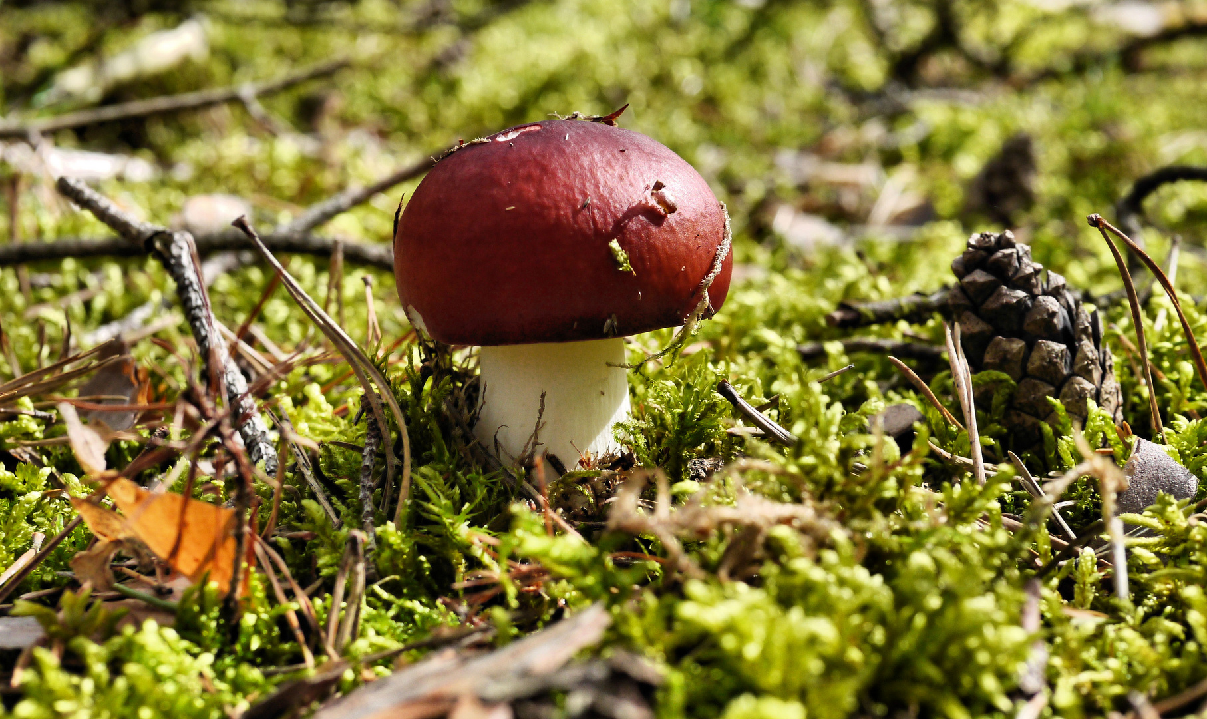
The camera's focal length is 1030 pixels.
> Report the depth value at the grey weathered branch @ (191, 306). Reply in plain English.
That's 219 mm.
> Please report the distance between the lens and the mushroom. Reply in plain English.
Close to 182 mm.
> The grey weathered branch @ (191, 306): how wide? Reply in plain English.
Approximately 6 mm.
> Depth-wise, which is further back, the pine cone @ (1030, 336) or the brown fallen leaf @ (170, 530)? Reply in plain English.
It would be the pine cone.
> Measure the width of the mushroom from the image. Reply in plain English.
Approximately 63 mm.
